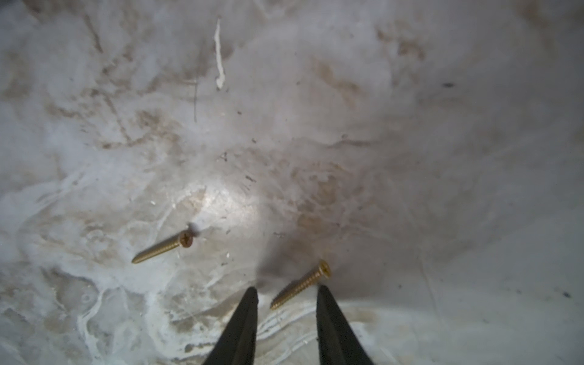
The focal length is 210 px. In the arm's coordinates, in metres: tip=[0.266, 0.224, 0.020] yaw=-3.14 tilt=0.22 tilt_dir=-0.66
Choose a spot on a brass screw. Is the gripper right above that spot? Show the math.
Brass screw: pixel (301, 284)
Spot straight below the gripper: (287, 289)
Offset right in the image ≈ 0.006 m
Offset up in the image ≈ 0.004 m
Image right, in the arm's axes = (cos(yaw), sin(yaw)) = (cos(-3.14), sin(-3.14)) = (-1.000, -0.002)
Image up, in the arm's axes = (-sin(yaw), cos(yaw)) = (0.002, -1.000)
Move = offset right × image right + offset up × image up = 0.006 × (-1.000, -0.002) + 0.004 × (0.002, -1.000) = (-0.006, -0.004) m
Goal = tip + move = (0.266, 0.224) + (-0.006, -0.004) = (0.260, 0.220) m
Length of the move = √((-0.006)² + (-0.004)²) = 0.007 m
Lined up (within 0.02 m)? 0.007 < 0.02, so yes
